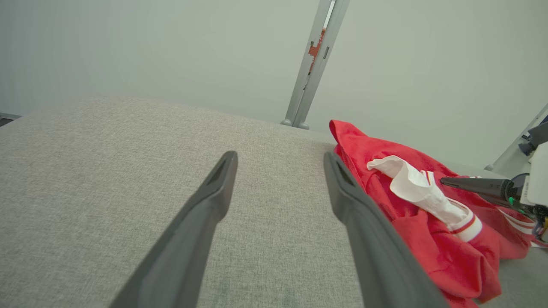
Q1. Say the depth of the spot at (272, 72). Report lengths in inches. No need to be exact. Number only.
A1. 26

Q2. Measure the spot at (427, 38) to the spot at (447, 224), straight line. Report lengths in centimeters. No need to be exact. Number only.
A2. 65

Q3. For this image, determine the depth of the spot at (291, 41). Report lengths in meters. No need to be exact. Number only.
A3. 0.60

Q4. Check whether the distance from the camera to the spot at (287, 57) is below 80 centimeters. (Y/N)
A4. Y

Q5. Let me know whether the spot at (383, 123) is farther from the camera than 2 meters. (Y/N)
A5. N

